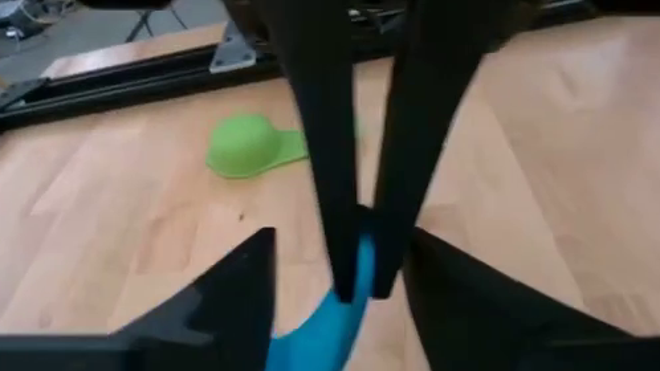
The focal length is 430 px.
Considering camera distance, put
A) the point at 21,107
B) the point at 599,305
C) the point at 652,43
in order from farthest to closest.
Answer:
the point at 21,107 → the point at 652,43 → the point at 599,305

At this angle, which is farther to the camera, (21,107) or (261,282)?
(21,107)

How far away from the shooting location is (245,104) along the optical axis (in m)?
0.440

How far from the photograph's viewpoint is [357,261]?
102 mm

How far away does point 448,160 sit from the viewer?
327 millimetres

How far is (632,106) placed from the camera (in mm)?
332

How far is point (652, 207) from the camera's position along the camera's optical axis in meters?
0.267

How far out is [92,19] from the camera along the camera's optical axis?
2787 millimetres

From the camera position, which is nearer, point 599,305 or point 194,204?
point 599,305

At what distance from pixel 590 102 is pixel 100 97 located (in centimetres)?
48.9

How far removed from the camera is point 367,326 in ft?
0.806

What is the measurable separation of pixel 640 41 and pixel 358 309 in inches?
16.40

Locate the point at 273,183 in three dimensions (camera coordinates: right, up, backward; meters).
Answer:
(-0.046, 0.002, -0.347)

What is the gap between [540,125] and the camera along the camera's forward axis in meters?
0.337

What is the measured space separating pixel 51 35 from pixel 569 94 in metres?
3.307

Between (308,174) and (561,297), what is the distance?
0.192 metres

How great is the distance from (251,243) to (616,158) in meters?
0.294

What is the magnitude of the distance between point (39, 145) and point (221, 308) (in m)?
0.513

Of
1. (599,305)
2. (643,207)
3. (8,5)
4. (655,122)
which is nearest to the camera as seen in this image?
(599,305)

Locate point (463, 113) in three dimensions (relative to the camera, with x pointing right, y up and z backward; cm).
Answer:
(11.0, 6.0, -36.4)

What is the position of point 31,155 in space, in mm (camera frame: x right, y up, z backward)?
(-332, 33, -452)

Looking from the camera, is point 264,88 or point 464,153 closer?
point 464,153

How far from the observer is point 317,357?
10.9 cm
